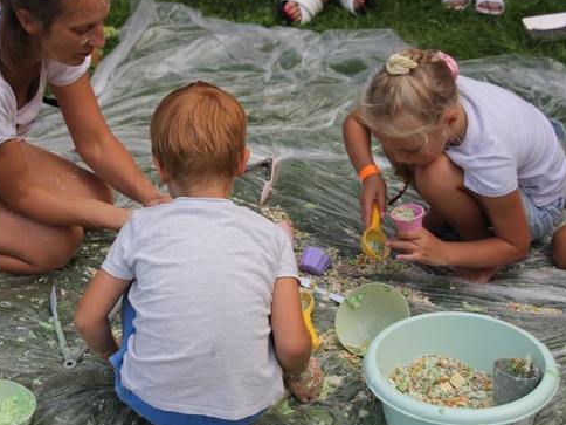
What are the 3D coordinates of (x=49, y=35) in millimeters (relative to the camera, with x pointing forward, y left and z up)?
(2122, 563, 426)

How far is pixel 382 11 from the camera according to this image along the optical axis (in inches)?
158

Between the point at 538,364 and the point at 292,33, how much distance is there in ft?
6.72

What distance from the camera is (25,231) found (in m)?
2.45

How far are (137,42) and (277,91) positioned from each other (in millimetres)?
670

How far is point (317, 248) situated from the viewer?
2.61m

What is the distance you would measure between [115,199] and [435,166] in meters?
1.07

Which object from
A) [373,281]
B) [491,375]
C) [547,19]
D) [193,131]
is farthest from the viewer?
[547,19]

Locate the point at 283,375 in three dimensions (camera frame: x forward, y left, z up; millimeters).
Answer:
(1991, -1, -359)

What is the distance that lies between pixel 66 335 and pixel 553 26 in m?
2.42

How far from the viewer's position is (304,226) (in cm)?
277

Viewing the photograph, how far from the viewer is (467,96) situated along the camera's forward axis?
236 centimetres

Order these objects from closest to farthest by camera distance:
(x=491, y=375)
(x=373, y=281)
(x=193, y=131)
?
(x=193, y=131) < (x=491, y=375) < (x=373, y=281)

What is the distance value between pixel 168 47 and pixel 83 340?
1.80m

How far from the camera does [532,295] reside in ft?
7.94

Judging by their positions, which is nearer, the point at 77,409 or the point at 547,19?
the point at 77,409

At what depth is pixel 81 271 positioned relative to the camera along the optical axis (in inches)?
100

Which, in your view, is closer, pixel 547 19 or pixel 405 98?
pixel 405 98

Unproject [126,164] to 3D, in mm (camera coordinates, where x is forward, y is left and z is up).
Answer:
(2619, 461, 141)

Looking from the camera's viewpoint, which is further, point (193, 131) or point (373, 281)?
point (373, 281)

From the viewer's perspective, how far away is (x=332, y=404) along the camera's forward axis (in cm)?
208

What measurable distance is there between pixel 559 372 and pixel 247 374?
2.58 feet

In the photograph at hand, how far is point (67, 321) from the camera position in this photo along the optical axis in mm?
2338
